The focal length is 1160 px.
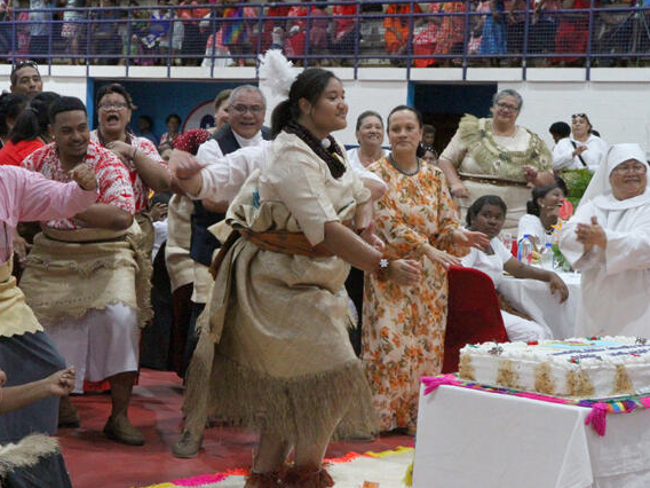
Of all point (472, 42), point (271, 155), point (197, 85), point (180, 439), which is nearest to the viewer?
point (271, 155)

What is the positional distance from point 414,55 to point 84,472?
10.7 metres

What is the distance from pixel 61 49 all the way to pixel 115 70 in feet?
3.30

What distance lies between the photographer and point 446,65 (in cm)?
1490

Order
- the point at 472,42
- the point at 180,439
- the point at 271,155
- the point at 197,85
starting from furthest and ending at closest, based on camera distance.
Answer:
the point at 197,85
the point at 472,42
the point at 180,439
the point at 271,155

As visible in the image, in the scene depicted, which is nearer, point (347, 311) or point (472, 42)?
point (347, 311)

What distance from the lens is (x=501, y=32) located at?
1421 centimetres

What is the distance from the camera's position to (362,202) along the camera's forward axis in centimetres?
449

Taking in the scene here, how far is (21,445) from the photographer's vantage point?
3947mm

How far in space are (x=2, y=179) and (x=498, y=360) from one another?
2144 mm

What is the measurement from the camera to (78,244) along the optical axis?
5429mm

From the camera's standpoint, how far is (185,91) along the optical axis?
19.2 metres

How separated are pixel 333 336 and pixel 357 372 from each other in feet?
0.54

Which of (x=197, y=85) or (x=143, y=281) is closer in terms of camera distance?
(x=143, y=281)

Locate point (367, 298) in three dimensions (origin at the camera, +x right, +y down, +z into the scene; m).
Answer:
(0.22, 0.28, 5.99)

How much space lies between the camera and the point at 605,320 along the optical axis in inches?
229

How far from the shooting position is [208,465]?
17.0 feet

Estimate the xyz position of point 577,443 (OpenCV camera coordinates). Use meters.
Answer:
(0.67, 0.53, 3.09)

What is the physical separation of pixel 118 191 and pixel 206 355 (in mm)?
1126

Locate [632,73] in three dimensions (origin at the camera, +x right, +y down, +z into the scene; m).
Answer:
(3.53, -1.95, 13.51)

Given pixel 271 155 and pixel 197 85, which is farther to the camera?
pixel 197 85

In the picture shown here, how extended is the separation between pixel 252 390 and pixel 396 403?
171cm

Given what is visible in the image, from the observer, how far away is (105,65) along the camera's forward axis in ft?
58.5
